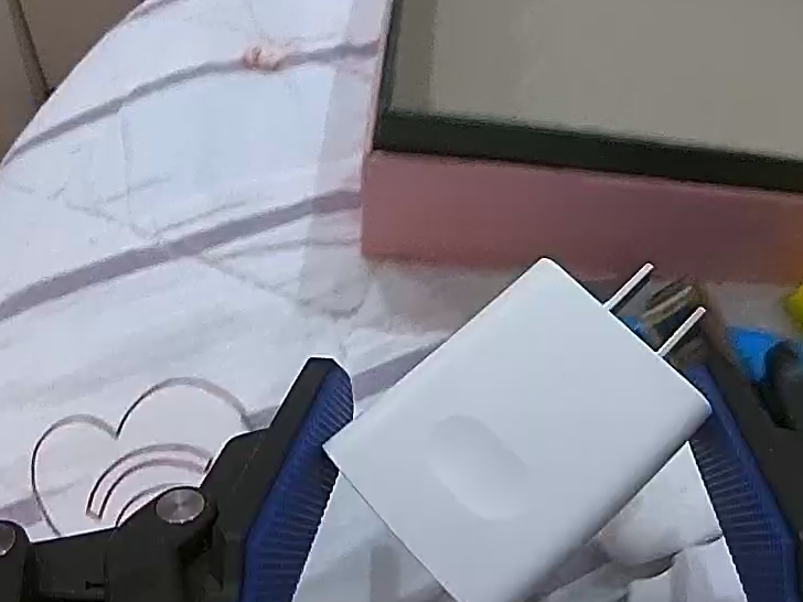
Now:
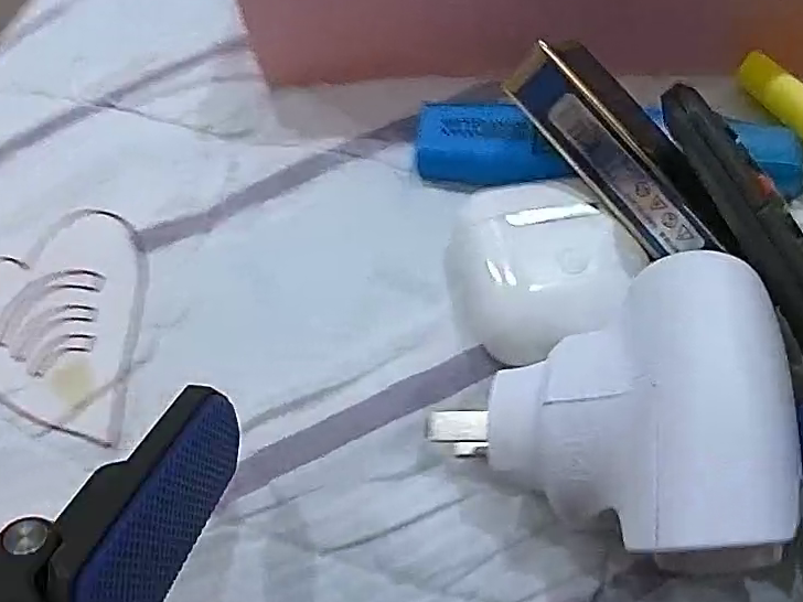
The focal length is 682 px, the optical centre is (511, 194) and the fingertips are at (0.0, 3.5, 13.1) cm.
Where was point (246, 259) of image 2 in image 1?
[368, 457]
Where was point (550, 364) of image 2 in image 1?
[678, 571]
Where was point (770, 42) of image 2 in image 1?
out of view
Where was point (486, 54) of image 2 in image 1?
[581, 260]
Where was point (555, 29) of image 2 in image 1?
[644, 245]
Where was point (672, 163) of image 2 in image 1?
[770, 405]
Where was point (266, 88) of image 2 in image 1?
[363, 259]
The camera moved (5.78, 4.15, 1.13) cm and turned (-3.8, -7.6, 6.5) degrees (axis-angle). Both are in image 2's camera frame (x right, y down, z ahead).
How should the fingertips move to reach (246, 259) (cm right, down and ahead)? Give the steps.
Match in image 1: (368, 457)
Lens distortion: large, but it mostly cancels out here
Without the rotation = (368, 457) rotated by (3.8, 7.6, -6.5) degrees = (489, 411)
Shift in x = 489 - 246 = 243 px
Pixels from centre = 489 - 511 = -22 px
Depth = (focal length × move right - pixels from centre × move ahead) / shift = (682 × 5.78 - (-22) × 1.13) / 243 = (3941.96 - (-24.86)) / 243 = 3966.82 / 243 = 16.3 cm
Right of the camera ≈ -6.7 cm
Down from the camera ≈ 1.7 cm
From the fingertips = (right, down, depth) - fingertips = (-6.7, 1.7, 16.3) - (0.0, 3.5, 13.1) = (-6.7, -1.8, 3.2) cm
Between the fingers? no
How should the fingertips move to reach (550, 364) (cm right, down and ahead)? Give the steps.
Match in image 1: (678, 571)
Lens distortion: too large to triangulate
Estimated depth ≈ 11.8 cm
Right of the camera = (x - centre x) × depth / focal length = (550 - 511) × 11.8 / 682 = 0.7 cm
Down from the camera = (y - centre y) × depth / focal length = (364 - 194) × 11.8 / 682 = 2.9 cm
From the fingertips = (right, down, depth) - fingertips = (0.7, 2.9, 11.8) - (0.0, 3.5, 13.1) = (0.7, -0.6, -1.3) cm
Between the fingers? yes
